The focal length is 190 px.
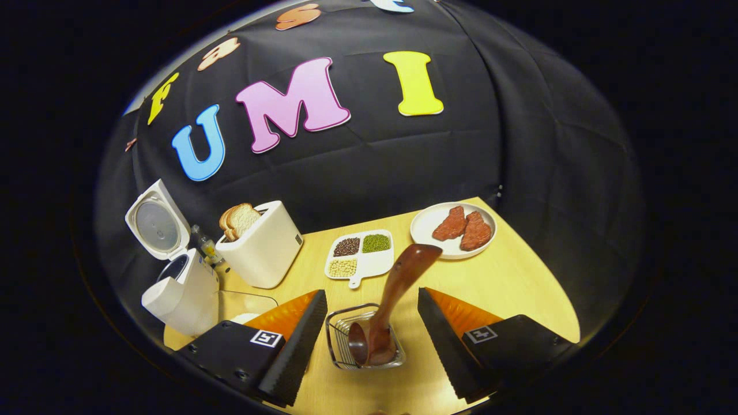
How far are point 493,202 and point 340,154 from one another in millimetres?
699

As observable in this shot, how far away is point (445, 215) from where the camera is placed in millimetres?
467

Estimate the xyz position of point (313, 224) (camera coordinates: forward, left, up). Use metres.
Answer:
(0.676, 0.216, -0.052)

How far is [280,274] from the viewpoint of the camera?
0.392m

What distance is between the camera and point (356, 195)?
0.630 metres

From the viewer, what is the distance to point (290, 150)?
530 mm

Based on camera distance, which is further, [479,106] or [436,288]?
[479,106]

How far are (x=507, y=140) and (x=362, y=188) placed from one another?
62.8cm

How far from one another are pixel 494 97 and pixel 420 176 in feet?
1.717

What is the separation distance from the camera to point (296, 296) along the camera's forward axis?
34.3 centimetres

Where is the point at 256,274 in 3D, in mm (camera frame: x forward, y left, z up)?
(344, 265, -164)

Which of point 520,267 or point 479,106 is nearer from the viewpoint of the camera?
point 520,267

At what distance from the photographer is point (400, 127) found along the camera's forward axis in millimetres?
524

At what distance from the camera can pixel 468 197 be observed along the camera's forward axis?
68.3cm

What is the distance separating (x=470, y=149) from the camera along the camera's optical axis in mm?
578

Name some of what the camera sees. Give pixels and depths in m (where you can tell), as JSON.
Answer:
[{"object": "wire chopstick holder", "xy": [336, 343]}, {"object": "white toaster", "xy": [259, 245], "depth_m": 0.354}, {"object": "clear rice container", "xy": [242, 305]}, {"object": "wooden spoon", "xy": [392, 300]}]

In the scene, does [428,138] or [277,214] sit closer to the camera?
[277,214]

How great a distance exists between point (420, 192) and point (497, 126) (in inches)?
18.50
